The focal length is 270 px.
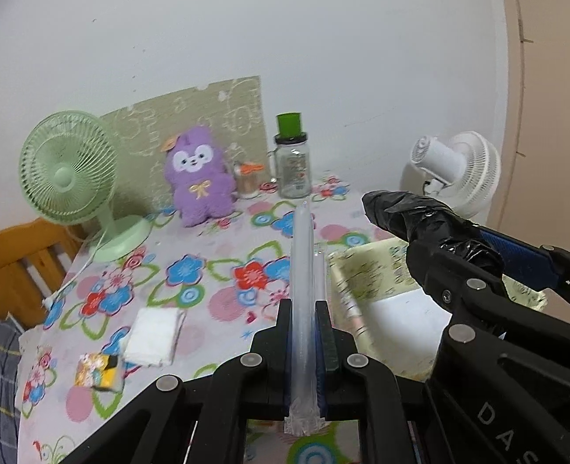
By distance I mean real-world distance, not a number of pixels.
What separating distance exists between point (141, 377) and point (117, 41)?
2.237 ft

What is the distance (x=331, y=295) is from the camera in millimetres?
264

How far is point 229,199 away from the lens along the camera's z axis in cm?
58.3

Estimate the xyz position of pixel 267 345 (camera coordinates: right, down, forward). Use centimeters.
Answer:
(-0.6, 3.9, 8.7)

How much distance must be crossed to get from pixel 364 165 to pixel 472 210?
35.8 centimetres

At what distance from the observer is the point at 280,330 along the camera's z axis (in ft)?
0.31

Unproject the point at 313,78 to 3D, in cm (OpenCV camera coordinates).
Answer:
(6.9, -40.0, 62.2)

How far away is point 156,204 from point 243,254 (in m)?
0.36

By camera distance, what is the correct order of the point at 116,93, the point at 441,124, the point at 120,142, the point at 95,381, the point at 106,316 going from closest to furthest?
1. the point at 95,381
2. the point at 106,316
3. the point at 116,93
4. the point at 120,142
5. the point at 441,124

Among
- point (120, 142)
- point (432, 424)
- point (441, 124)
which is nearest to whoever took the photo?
point (432, 424)

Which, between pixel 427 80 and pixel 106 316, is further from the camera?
pixel 427 80

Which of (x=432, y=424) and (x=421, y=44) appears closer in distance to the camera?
(x=432, y=424)

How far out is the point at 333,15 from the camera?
1.765 feet

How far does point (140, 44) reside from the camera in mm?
453

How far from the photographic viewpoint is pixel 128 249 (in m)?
0.51

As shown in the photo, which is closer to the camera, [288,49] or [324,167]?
[288,49]

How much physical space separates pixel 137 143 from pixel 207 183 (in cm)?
23.4

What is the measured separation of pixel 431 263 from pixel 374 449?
8.2 cm

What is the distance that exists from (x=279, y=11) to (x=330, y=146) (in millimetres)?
407

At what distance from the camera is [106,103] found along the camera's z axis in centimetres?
49.4

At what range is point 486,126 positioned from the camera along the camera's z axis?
0.85 meters

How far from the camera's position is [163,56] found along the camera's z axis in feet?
1.60

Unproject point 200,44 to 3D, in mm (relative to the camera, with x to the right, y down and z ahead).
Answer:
(-204, -440, 502)
